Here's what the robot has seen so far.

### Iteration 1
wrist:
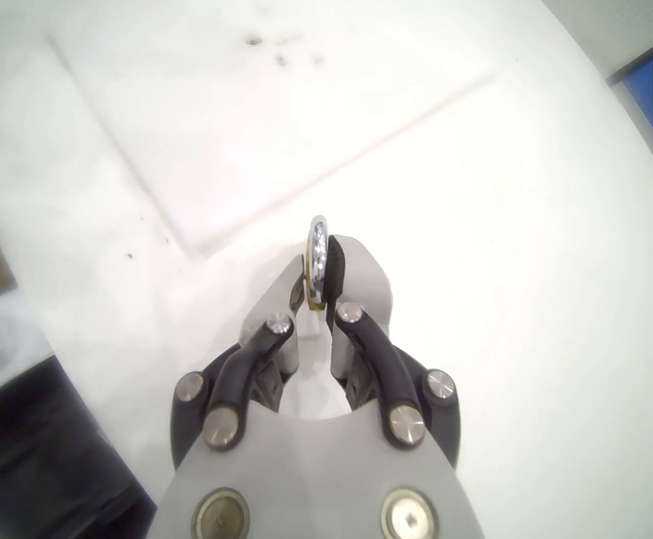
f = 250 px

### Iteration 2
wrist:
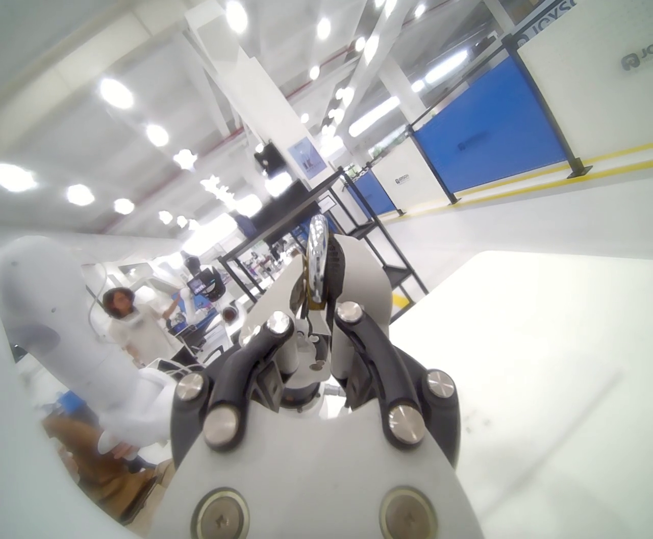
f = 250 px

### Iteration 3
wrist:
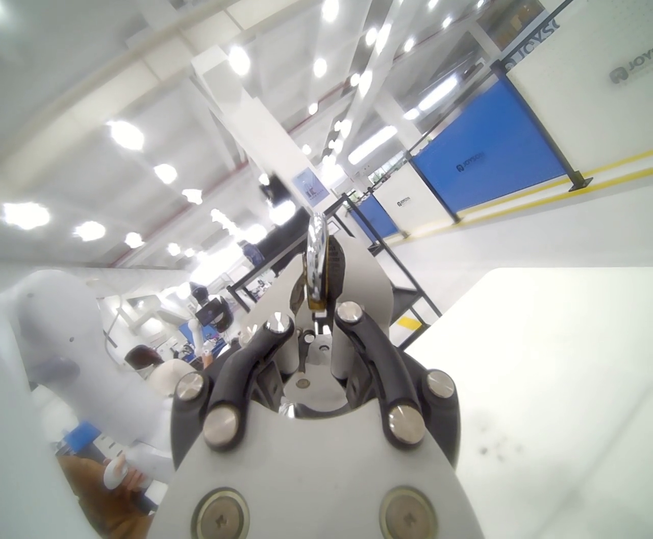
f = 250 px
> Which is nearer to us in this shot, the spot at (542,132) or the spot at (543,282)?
the spot at (543,282)
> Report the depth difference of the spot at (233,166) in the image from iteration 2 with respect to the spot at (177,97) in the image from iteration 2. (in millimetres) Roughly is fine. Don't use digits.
one thousand nine hundred forty-five millimetres
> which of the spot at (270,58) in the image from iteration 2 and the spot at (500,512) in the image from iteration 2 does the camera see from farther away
the spot at (270,58) in the image from iteration 2
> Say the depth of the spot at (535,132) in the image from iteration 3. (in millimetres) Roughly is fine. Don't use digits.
one thousand eight hundred twenty-nine millimetres
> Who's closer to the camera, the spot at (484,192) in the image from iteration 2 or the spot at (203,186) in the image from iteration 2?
the spot at (484,192) in the image from iteration 2
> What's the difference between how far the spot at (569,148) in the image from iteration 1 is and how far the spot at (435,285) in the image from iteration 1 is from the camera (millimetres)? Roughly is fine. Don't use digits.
fifty-one millimetres
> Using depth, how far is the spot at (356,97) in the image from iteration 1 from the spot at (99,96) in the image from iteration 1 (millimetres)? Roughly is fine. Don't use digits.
one hundred sixty-seven millimetres
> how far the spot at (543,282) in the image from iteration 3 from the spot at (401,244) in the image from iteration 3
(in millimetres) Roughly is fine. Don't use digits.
four thousand ninety-three millimetres
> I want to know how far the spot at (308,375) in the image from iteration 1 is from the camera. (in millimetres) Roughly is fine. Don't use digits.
one hundred forty-one millimetres
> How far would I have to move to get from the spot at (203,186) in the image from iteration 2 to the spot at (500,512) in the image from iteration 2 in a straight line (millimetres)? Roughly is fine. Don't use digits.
five thousand seven hundred ninety-six millimetres
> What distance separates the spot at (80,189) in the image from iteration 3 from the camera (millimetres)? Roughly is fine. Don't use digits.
three thousand one hundred fifty-six millimetres
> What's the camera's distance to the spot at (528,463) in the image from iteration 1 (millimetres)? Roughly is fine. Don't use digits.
one hundred sixty millimetres
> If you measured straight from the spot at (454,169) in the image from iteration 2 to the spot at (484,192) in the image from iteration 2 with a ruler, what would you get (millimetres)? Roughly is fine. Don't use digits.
four hundred forty-one millimetres
